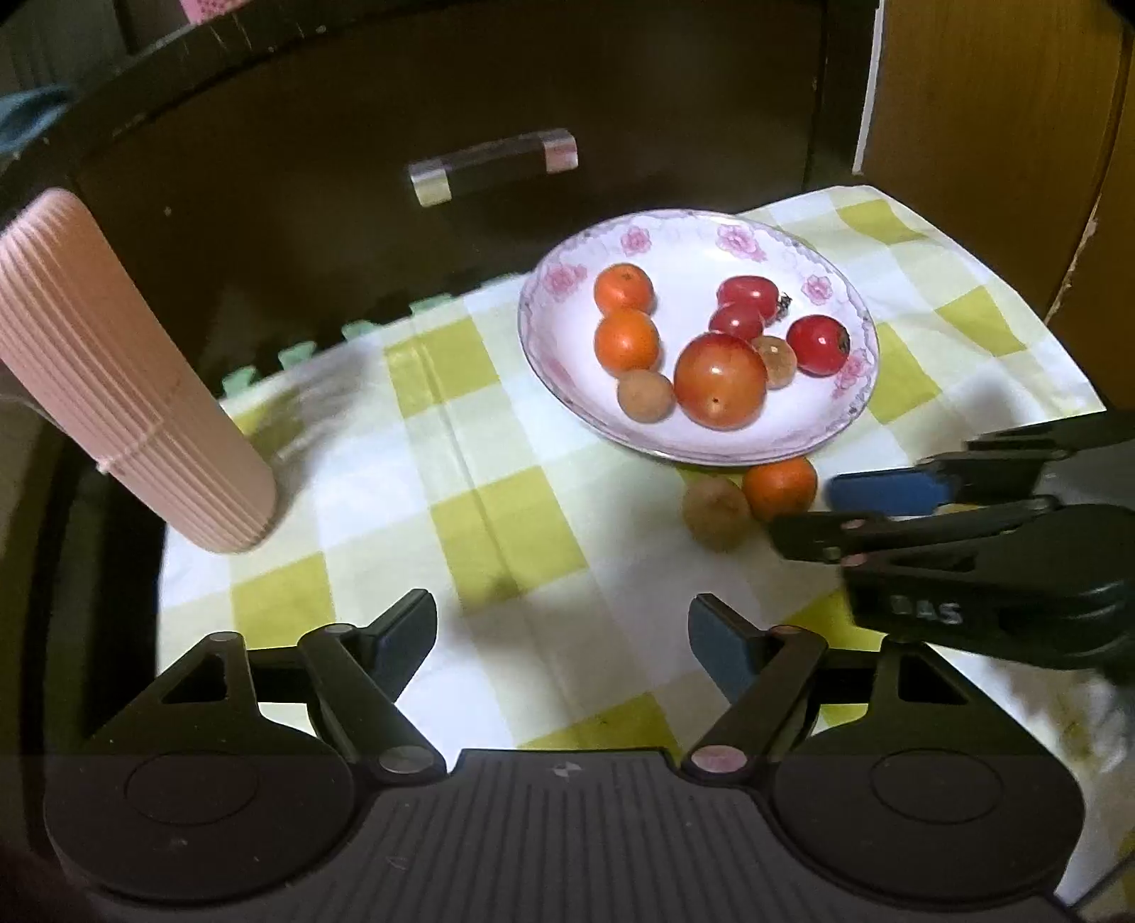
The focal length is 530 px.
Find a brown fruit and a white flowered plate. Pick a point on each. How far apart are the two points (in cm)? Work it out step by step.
Brown fruit: at (715, 510), depth ≈ 20.8 cm
White flowered plate: at (687, 251), depth ≈ 30.2 cm
Gap in the image plane ≈ 15.5 cm
Depth gap = 30.2 - 20.8 = 9.4 cm
Straight-line distance = √(gap in the image plane² + depth gap²) = √(15.5² + 9.4²) = 18.1 cm
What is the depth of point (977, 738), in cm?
5.0
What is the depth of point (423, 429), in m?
0.267
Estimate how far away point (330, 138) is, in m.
0.216
